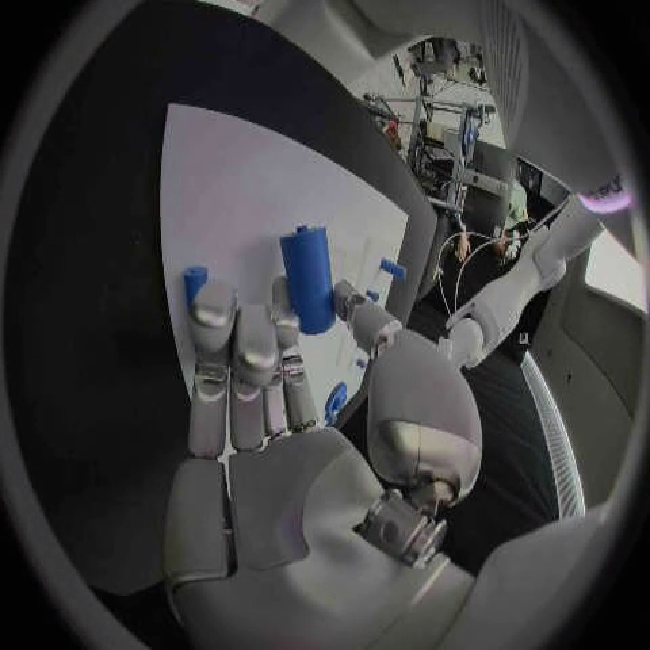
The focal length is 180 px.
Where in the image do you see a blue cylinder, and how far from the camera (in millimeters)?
(308, 279), 119 millimeters

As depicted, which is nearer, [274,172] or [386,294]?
[274,172]

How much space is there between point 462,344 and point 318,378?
0.331 m

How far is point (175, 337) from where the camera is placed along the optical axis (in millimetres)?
101

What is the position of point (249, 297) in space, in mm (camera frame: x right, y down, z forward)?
(-57, -17, 138)

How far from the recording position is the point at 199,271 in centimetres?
9.1

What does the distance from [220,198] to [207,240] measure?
0.023 meters

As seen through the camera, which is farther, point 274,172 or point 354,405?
point 354,405

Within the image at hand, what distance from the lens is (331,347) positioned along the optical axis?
0.888ft

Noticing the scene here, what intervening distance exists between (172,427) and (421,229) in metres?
0.610

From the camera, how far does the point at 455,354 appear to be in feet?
1.137

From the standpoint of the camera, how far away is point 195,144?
0.068 metres

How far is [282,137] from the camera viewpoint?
0.343 feet

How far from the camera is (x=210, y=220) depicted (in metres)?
0.094

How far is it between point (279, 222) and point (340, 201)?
0.077m

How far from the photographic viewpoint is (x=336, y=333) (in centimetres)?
26.6

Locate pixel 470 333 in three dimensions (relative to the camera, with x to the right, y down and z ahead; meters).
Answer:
(0.336, 0.017, 0.325)

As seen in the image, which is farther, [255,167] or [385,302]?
[385,302]
